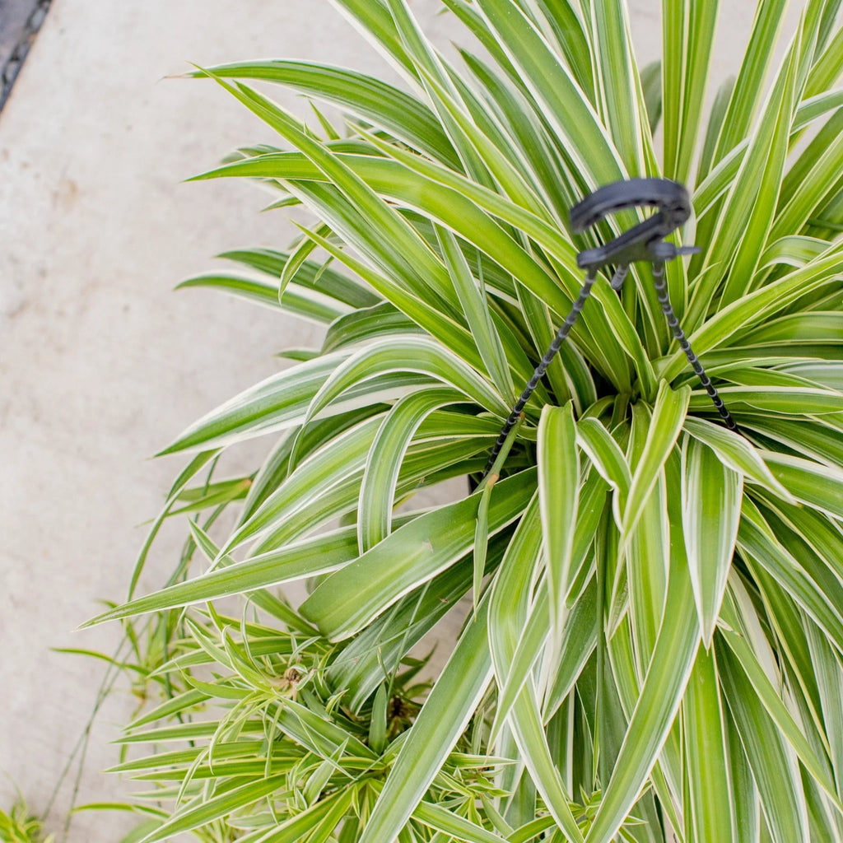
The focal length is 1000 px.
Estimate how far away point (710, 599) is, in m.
0.522
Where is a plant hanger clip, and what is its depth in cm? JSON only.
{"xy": [622, 257], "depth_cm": 45.4}
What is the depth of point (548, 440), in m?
0.547
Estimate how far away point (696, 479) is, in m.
0.576
